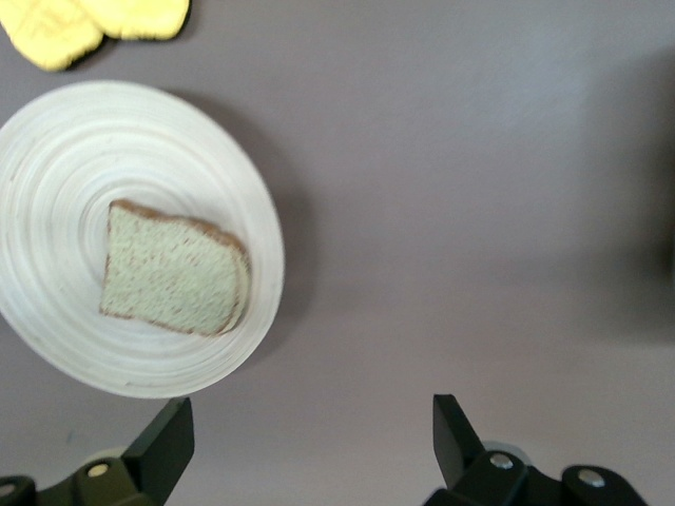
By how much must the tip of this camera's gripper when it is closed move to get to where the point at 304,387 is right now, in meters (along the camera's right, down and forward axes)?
(-0.028, 0.083, 0.275)

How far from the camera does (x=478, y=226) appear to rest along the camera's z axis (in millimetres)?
383

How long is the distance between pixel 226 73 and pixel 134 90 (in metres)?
0.079

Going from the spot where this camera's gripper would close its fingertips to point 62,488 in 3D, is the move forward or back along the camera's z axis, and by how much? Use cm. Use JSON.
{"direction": "back", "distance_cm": 6.2}

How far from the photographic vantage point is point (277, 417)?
0.449 meters

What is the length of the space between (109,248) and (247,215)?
0.141 m

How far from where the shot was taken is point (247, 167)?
0.346 m

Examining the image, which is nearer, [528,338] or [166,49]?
[166,49]

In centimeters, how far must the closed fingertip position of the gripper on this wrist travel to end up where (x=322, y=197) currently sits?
25.2

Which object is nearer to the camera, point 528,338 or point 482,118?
point 482,118

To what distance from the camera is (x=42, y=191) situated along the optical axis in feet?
1.256

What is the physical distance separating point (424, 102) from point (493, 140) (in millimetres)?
70

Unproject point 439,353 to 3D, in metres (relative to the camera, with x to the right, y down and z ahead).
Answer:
(0.102, 0.101, 0.417)

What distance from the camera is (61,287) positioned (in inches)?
15.99

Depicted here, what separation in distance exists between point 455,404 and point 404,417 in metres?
0.327

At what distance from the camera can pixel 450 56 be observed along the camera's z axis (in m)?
0.350

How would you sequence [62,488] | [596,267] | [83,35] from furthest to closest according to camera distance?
[596,267], [83,35], [62,488]

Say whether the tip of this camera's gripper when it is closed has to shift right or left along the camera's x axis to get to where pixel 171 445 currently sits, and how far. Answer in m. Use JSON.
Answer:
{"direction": "left", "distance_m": 0.043}

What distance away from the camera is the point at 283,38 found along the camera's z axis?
35.6 centimetres

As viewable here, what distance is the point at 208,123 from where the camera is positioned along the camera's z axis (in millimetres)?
339

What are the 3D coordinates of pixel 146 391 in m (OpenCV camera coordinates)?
(-0.197, 0.139, 0.412)

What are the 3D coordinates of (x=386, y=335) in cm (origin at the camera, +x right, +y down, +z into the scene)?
(4.7, 8.3, 41.7)

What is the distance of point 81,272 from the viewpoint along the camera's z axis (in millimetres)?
406

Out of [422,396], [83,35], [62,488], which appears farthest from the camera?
[422,396]

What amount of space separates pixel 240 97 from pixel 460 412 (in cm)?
33.5

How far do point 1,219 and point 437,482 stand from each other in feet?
1.713

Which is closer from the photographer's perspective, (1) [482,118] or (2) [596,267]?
(1) [482,118]
